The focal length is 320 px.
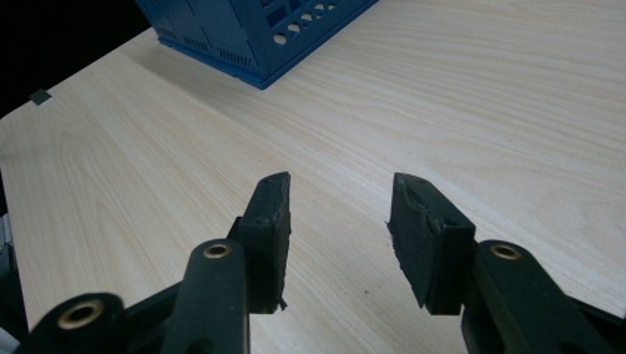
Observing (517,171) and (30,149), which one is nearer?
(517,171)

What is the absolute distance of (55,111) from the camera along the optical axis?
0.39 metres

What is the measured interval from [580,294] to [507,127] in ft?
0.34

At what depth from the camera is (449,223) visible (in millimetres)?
71

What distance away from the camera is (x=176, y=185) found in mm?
246

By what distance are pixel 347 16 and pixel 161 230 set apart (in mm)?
269

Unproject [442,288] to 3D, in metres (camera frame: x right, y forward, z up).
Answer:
(0.030, 0.074, -0.026)

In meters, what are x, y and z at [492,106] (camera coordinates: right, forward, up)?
(0.119, 0.211, 0.046)

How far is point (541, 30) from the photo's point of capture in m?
0.25

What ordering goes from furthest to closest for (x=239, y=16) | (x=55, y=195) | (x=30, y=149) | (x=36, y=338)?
(x=30, y=149)
(x=55, y=195)
(x=239, y=16)
(x=36, y=338)

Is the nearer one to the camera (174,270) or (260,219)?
(260,219)

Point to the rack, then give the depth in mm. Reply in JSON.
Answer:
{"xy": [251, 37], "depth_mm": 269}

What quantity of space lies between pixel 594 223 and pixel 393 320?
0.10 metres

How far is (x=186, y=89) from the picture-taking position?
1.105ft

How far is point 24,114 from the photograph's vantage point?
41.2 cm

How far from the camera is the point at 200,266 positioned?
0.06m

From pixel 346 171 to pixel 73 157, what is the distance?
0.28 m

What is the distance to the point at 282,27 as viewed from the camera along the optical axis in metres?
0.28
